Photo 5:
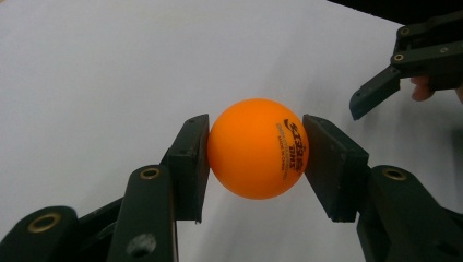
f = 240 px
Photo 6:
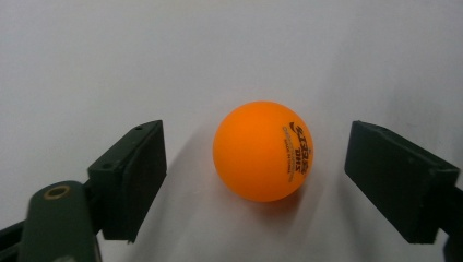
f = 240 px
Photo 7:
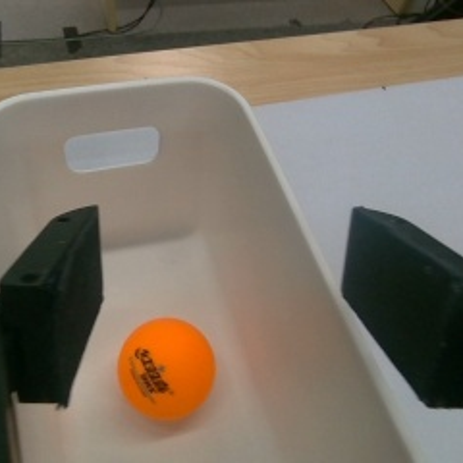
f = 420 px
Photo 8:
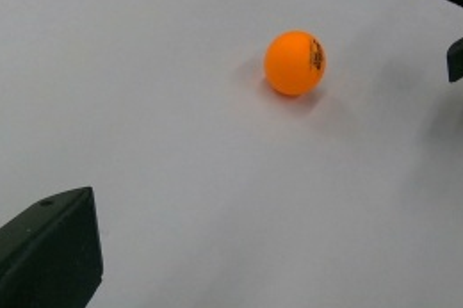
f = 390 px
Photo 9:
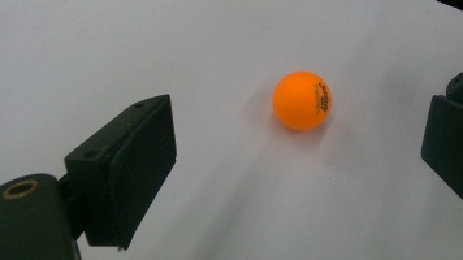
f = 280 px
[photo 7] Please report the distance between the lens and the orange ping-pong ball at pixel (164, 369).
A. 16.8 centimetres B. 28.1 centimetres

A.

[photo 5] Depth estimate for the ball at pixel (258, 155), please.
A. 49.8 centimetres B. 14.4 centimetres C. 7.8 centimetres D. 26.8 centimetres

C.

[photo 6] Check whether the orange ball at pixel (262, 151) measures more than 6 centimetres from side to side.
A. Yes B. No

B.

